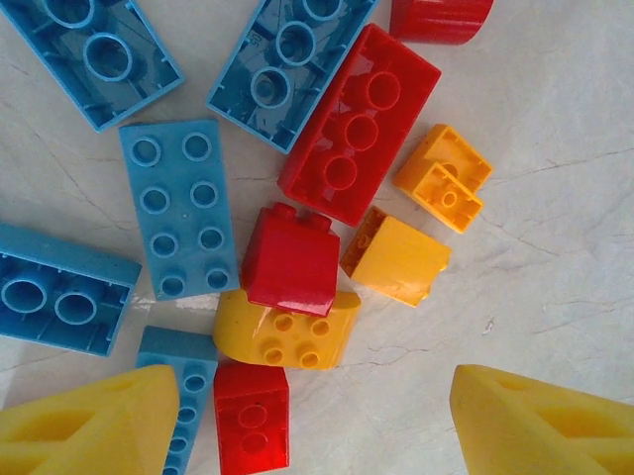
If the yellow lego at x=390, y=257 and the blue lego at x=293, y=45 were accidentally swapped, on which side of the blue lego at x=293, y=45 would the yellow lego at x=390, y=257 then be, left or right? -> Left
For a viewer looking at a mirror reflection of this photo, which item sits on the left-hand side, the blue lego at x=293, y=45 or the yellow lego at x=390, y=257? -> The yellow lego
